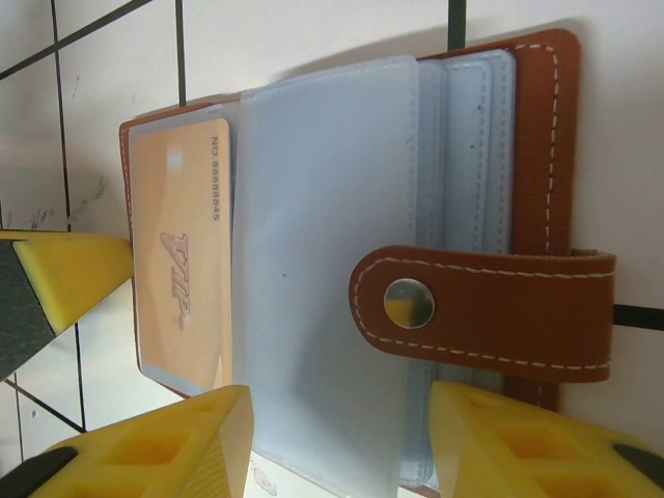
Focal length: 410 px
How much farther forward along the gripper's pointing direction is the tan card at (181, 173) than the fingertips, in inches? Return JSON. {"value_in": 2.4}
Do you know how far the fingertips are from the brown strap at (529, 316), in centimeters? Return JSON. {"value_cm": 4.6}
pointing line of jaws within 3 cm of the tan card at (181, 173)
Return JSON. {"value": false}
